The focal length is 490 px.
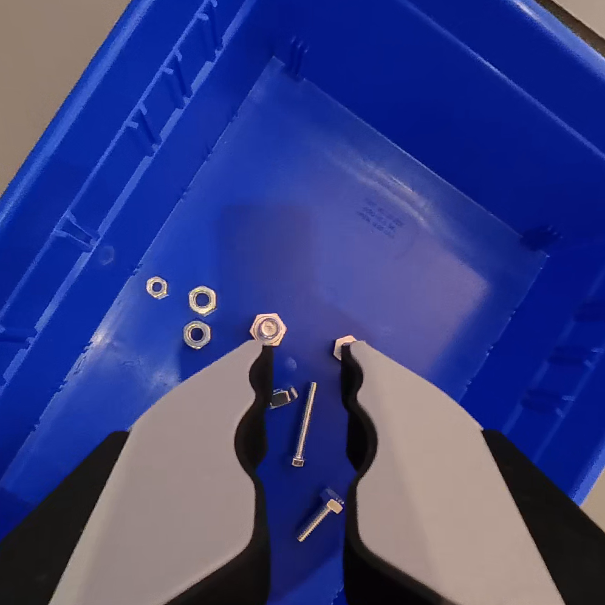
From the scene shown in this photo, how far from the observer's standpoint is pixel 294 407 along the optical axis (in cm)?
25.4

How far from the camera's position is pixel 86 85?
16.1 centimetres

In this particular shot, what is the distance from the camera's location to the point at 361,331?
0.861 ft

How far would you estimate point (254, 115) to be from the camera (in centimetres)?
26.7

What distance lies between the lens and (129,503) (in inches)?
3.00

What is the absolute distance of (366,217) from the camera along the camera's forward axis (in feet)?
0.881

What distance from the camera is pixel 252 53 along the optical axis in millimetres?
248

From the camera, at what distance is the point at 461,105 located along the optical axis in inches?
8.90
